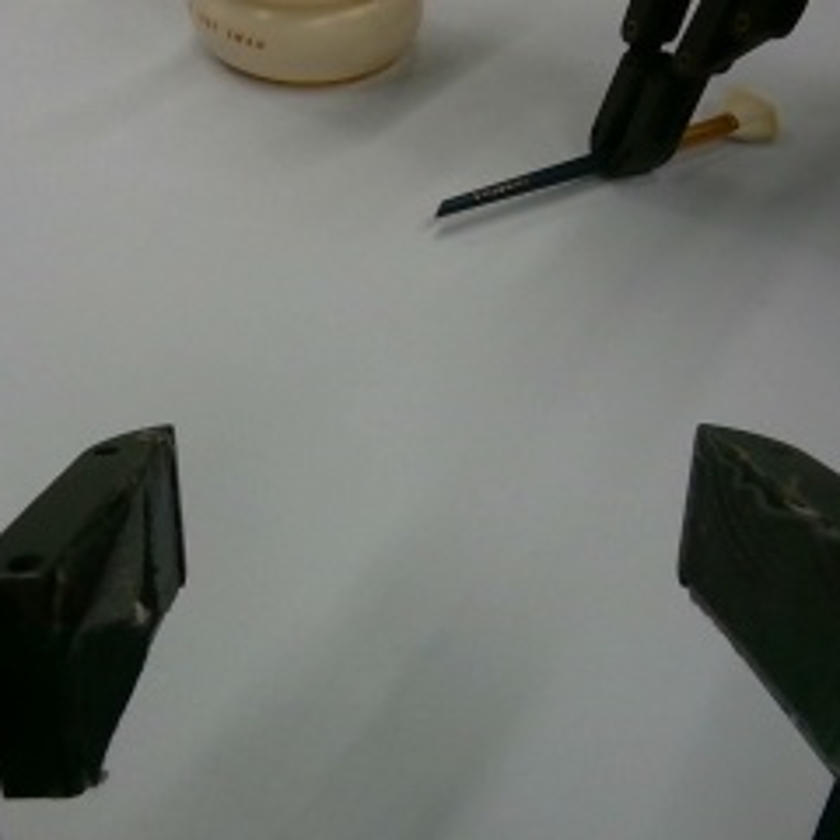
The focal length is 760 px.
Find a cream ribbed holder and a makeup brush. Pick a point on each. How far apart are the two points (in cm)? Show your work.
Cream ribbed holder: at (299, 43), depth ≈ 30.0 cm
Makeup brush: at (743, 124), depth ≈ 32.0 cm
Gap across the image ≈ 18.8 cm
Depth gap = 32.0 − 30.0 = 2.0 cm
Total distance = √(gap across the image² + depth gap²) = √(18.8² + 2.0²) = 18.9 cm
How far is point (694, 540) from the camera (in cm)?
9.5
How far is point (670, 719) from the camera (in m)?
0.166
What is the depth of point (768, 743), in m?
0.163
